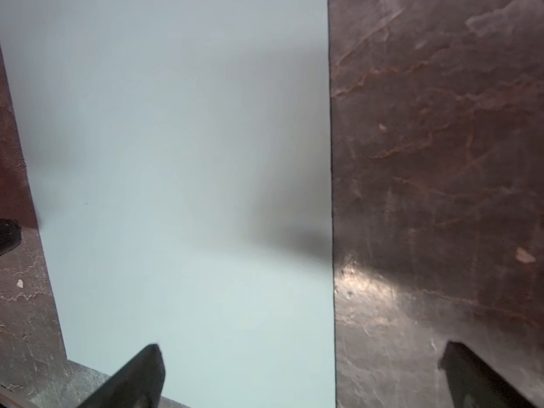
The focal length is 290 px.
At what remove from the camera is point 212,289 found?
160 mm

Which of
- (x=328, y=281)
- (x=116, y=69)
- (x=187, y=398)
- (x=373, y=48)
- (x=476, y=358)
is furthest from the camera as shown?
(x=187, y=398)

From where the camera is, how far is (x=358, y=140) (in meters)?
0.110

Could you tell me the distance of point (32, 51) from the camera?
7.35 inches

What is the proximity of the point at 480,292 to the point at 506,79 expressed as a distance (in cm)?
6.9

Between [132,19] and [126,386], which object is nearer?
[126,386]

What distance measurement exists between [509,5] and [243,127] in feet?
0.334

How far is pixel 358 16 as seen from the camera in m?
0.101

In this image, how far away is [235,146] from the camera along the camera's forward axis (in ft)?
0.444

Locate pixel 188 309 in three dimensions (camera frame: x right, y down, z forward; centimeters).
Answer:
(-4.6, 5.5, 17.1)

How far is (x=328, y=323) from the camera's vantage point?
13.2cm

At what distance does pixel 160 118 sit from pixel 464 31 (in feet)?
0.440

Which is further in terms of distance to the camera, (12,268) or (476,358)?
(12,268)

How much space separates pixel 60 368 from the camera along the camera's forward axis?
252 millimetres

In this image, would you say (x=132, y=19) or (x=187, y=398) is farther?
(x=187, y=398)

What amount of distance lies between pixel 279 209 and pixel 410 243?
56 mm

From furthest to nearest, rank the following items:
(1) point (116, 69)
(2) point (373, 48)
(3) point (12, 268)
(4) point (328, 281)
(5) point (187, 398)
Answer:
(3) point (12, 268) → (5) point (187, 398) → (1) point (116, 69) → (4) point (328, 281) → (2) point (373, 48)

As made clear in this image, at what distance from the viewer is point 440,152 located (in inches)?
3.83

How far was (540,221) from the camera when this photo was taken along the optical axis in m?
0.088

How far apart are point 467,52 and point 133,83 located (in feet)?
0.490

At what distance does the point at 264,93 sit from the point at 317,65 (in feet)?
0.082

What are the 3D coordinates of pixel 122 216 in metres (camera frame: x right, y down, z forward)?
(-0.086, 0.007, 0.180)

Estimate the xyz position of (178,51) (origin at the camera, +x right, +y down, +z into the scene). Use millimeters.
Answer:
(-42, -66, 139)
